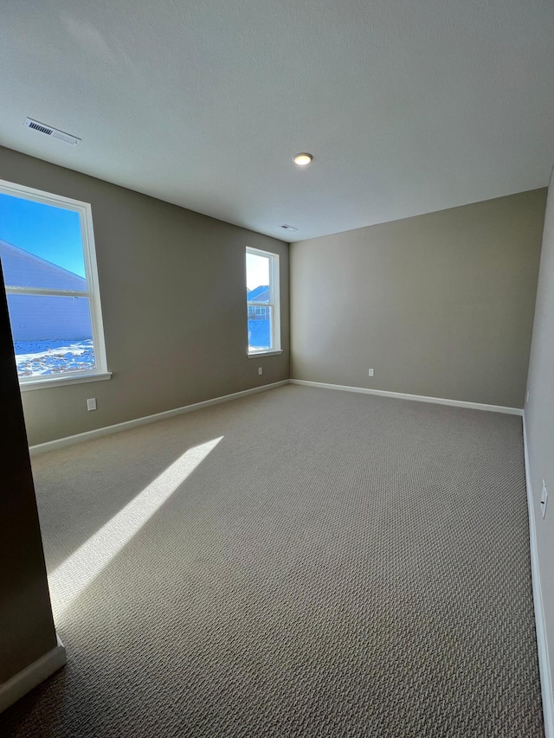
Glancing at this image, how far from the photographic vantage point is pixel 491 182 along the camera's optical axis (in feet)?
10.2

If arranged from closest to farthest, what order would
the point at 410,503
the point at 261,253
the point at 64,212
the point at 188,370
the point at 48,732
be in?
the point at 48,732, the point at 410,503, the point at 64,212, the point at 188,370, the point at 261,253

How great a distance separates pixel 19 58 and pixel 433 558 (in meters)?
3.37

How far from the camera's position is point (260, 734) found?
0.89 m

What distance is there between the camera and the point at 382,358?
4723mm

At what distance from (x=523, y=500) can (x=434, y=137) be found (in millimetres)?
2655

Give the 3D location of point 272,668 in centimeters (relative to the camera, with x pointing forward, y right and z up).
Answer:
(106, -2, -104)

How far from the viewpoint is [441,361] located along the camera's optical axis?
166 inches

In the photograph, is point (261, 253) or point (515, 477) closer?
point (515, 477)

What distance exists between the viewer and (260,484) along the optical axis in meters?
2.26

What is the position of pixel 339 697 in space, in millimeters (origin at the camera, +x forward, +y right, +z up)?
(972, 200, -1047)

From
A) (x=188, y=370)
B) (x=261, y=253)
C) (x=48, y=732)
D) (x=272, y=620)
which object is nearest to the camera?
(x=48, y=732)

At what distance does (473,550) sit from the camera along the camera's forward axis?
1.58 metres

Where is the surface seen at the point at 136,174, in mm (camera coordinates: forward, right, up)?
(2896, -1334, 1848)

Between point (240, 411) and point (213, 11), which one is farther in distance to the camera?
point (240, 411)

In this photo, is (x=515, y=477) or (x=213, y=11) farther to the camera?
(x=515, y=477)

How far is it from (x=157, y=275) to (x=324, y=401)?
2776 mm

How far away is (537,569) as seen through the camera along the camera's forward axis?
1362 mm

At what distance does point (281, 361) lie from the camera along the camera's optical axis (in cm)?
559

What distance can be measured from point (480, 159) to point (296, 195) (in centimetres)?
171

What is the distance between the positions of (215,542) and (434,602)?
1070 mm

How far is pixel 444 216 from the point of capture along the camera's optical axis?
3.95 metres

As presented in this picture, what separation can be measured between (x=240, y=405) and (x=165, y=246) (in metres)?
2.25
